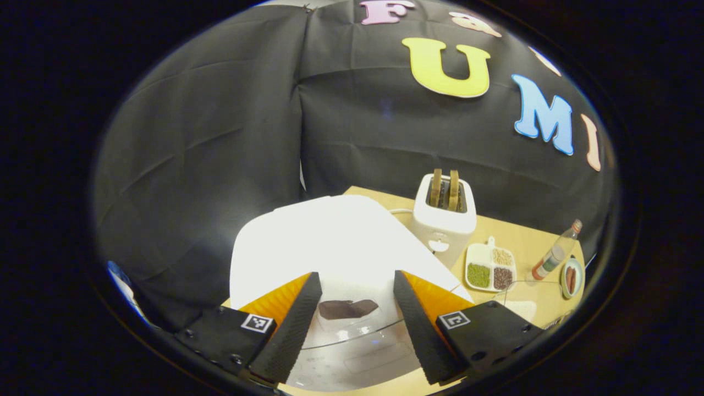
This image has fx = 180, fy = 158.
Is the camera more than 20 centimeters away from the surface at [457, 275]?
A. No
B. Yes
B
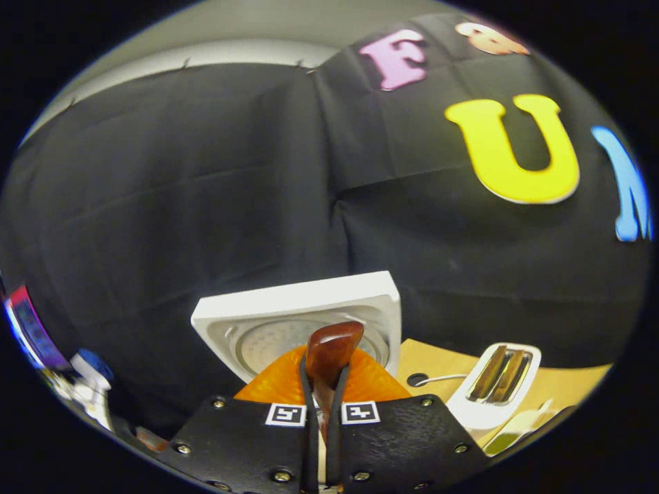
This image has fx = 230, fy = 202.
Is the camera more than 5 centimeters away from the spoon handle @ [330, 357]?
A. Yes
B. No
A
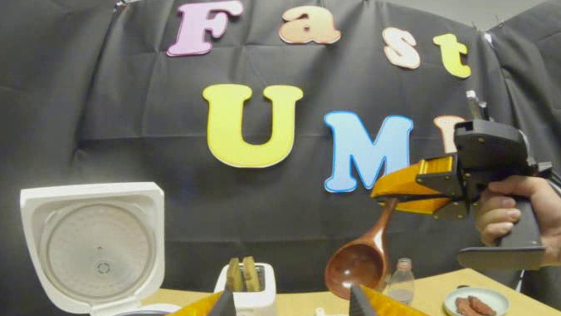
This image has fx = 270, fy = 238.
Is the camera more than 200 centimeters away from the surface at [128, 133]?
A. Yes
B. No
B
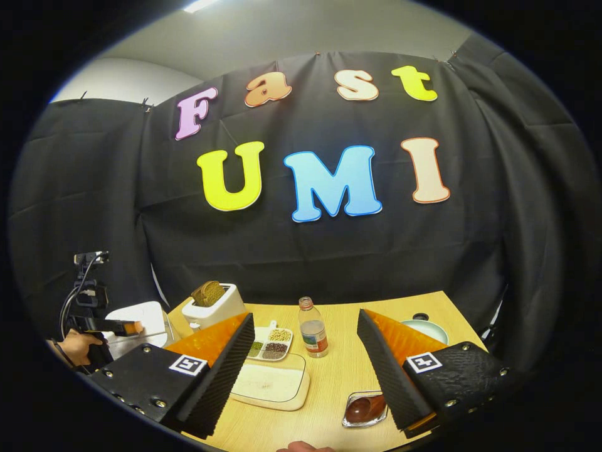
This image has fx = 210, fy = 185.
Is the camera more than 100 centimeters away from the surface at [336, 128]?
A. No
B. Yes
A
